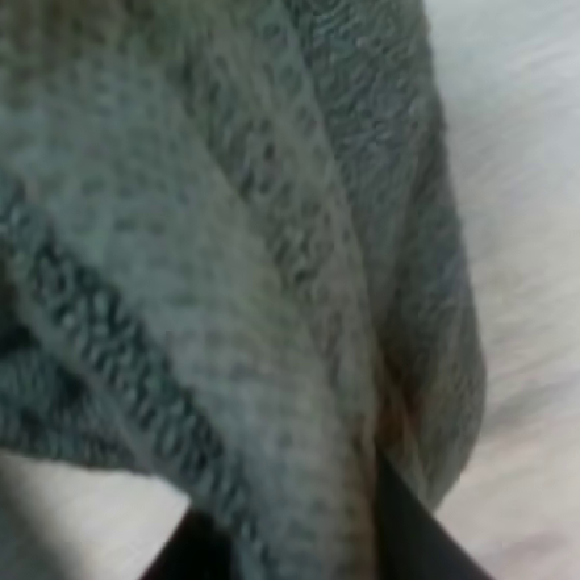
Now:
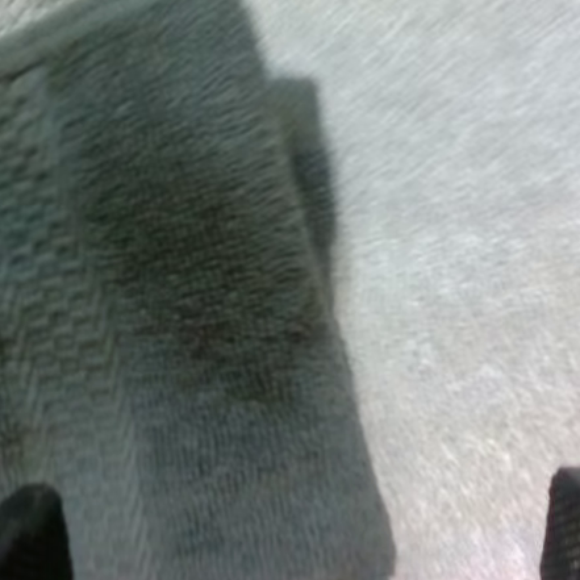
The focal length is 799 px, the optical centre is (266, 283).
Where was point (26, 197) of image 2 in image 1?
out of view
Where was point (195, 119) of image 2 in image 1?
out of view
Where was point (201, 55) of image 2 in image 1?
out of view
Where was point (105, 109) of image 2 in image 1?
out of view
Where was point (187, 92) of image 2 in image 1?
out of view
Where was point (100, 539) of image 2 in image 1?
out of view
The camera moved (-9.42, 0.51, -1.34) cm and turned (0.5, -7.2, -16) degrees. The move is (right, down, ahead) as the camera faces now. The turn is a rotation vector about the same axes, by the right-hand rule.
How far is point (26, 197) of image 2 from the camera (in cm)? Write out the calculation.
Match in image 1: out of view, so can't triangulate
Depth ≈ 12.9 cm
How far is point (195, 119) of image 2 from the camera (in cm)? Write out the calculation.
Match in image 1: out of view, so can't triangulate
Depth ≈ 12.8 cm
